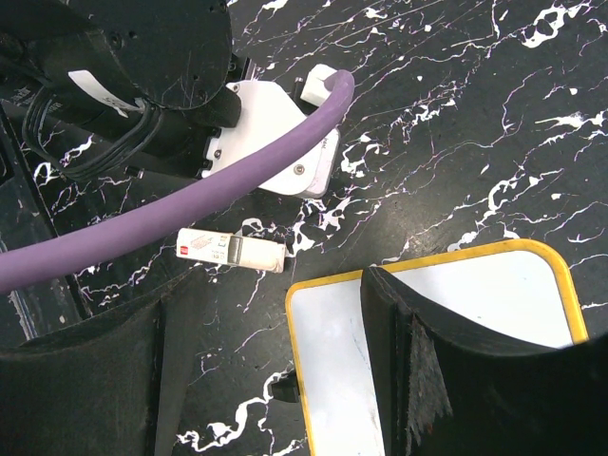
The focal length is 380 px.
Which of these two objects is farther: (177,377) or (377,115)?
(377,115)

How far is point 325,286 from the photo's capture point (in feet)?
0.950

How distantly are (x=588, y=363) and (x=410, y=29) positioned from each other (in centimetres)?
37.7

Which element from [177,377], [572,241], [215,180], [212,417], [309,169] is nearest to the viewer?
[215,180]

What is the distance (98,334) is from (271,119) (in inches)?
5.75

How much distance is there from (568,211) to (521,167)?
5.1cm

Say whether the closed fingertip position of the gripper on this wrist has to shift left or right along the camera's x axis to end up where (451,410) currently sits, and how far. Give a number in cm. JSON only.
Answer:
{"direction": "right", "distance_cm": 3.4}

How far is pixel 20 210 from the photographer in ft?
1.449

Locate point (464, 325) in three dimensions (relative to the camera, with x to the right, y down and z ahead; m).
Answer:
(0.036, 0.021, 0.085)

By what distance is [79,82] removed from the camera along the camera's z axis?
0.133 meters

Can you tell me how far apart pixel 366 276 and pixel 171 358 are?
0.072m

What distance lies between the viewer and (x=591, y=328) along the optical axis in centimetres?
29.2

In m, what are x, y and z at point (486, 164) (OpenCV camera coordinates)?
(0.157, -0.058, 0.321)

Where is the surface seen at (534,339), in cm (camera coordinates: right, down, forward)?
(11.5, 5.4, 18.5)

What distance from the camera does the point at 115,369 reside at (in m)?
0.074

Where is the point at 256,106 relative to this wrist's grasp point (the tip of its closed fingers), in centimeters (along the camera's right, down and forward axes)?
(-1.8, -8.4, 5.3)

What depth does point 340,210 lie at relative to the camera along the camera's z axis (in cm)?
34.8

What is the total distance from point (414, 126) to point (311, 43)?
0.444ft

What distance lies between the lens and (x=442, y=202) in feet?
1.073

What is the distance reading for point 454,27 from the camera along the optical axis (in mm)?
339

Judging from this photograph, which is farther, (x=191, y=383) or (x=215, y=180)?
(x=191, y=383)

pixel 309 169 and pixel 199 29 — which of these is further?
pixel 309 169

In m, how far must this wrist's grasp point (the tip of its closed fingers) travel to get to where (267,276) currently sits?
0.212

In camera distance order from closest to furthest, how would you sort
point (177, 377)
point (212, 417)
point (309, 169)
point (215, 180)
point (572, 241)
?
point (215, 180) < point (177, 377) < point (309, 169) < point (572, 241) < point (212, 417)

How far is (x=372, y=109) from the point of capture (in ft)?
1.146

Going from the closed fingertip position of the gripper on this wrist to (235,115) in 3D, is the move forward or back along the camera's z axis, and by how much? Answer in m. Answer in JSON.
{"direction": "forward", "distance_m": 0.056}

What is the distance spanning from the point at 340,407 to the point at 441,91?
0.926 feet
